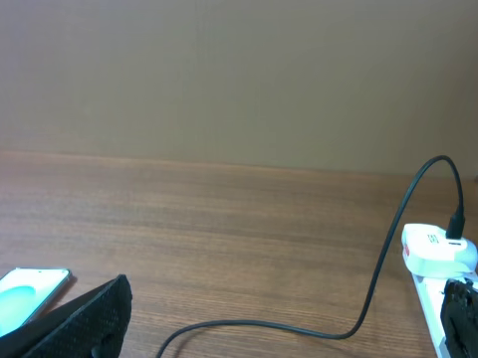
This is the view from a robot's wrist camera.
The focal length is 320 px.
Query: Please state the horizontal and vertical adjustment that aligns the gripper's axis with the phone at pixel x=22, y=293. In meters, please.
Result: left by 0.267 meters and down by 0.168 meters
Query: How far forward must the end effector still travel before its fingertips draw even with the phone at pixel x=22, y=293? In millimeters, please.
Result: 170 millimeters
